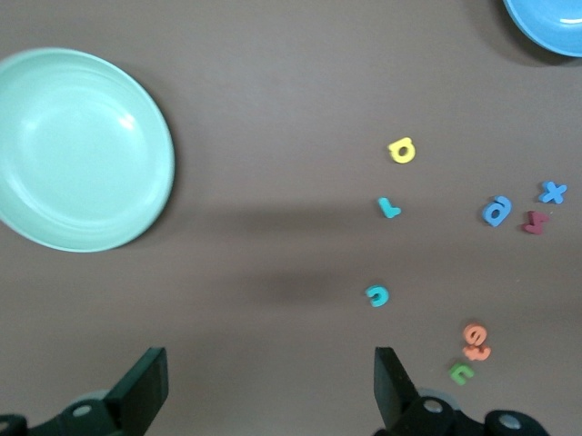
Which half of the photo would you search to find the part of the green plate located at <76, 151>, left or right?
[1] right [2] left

2

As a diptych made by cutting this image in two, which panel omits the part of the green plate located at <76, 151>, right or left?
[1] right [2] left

1

